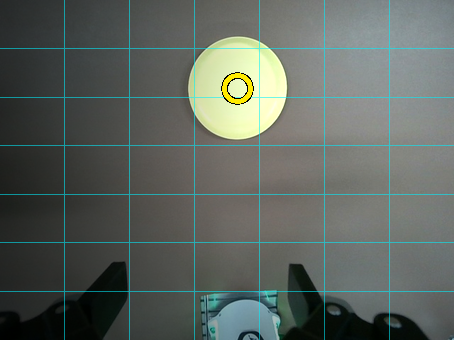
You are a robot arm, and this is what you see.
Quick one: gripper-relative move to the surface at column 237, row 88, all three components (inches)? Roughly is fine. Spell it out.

One inch right / seven inches up / fifteen inches forward

